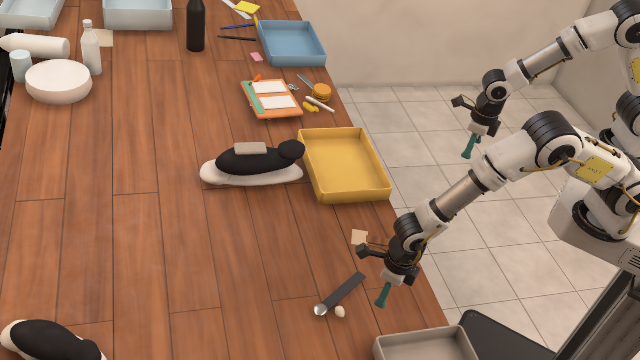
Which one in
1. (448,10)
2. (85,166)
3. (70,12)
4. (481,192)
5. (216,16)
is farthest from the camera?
(448,10)

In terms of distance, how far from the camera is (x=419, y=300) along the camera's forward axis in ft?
4.867

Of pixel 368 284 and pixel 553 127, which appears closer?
pixel 553 127

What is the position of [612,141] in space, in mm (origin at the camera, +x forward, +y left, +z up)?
(1551, -772, 102)

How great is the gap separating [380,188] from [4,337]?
3.309ft

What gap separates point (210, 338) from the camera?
131.4 centimetres

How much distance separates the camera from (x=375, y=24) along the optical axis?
3.389m

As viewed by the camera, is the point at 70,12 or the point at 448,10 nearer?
the point at 70,12

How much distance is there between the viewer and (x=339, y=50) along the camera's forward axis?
11.307 ft

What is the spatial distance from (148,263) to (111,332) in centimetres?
20.5

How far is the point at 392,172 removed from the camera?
309.1 cm

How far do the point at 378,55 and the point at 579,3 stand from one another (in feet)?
4.322

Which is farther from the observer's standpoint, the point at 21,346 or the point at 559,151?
the point at 21,346

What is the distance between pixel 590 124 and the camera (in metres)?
3.737

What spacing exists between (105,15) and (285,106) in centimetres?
80.3

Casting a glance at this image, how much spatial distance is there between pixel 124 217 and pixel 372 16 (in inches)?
87.87

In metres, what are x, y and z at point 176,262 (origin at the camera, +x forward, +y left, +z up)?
(1.458, 0.356, -0.205)

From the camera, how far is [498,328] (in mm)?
2124

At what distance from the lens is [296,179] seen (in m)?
1.749

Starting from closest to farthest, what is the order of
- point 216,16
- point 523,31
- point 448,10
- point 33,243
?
point 33,243 < point 216,16 < point 448,10 < point 523,31

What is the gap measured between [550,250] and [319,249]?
5.552 feet

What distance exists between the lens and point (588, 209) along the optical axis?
1.323 meters

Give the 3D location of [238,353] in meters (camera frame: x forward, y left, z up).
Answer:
(1.297, 0.180, -0.383)
